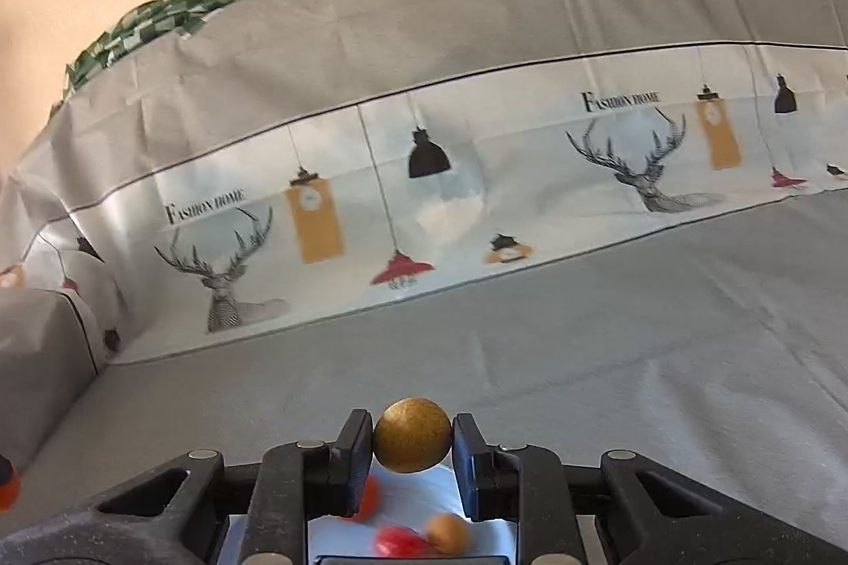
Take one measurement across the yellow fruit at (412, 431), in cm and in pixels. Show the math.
Actual size ≈ 2.1 cm
Edges: (412, 398), (412, 472)
Size in pixels = 472 − 398 = 74 px
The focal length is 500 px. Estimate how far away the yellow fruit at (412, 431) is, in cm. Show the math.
Depth = focal length × actual size / size in pixels = 500 × 2.1 / 74 = 14.2 cm
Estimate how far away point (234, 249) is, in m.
0.678
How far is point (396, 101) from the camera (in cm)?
62.3
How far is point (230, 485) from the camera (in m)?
0.090
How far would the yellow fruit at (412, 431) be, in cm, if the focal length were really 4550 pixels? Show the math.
Depth = focal length × actual size / size in pixels = 4550 × 2.1 / 74 = 129.1 cm
